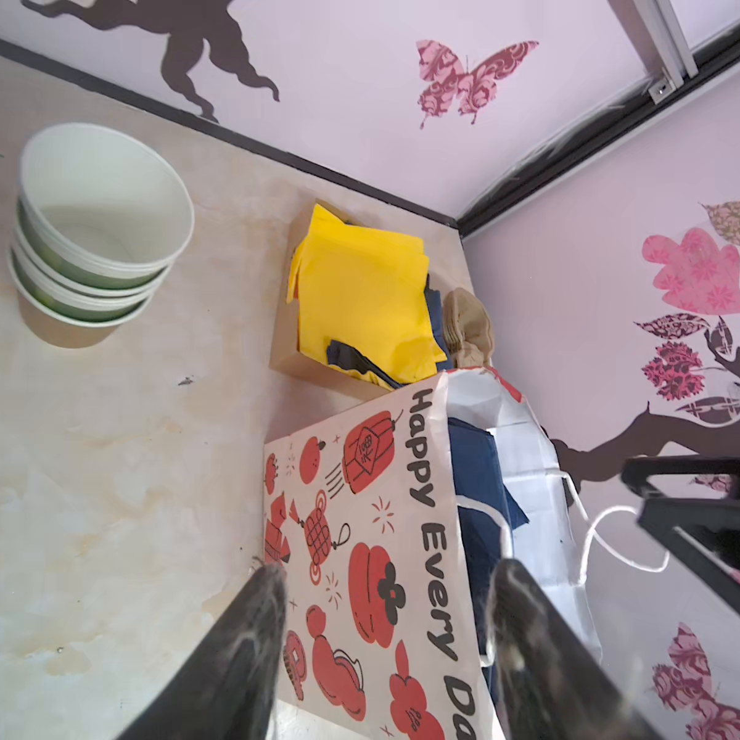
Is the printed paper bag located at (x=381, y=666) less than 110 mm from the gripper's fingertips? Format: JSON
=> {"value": false}
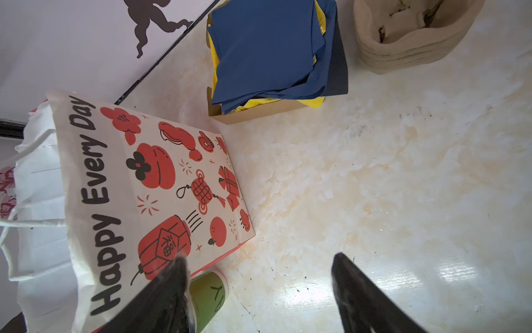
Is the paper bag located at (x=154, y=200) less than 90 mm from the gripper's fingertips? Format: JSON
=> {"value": false}
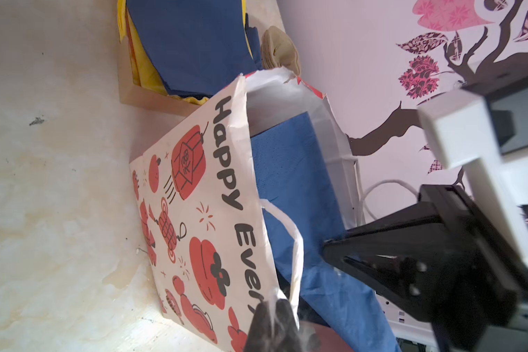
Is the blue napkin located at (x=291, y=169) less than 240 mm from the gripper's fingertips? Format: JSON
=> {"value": true}
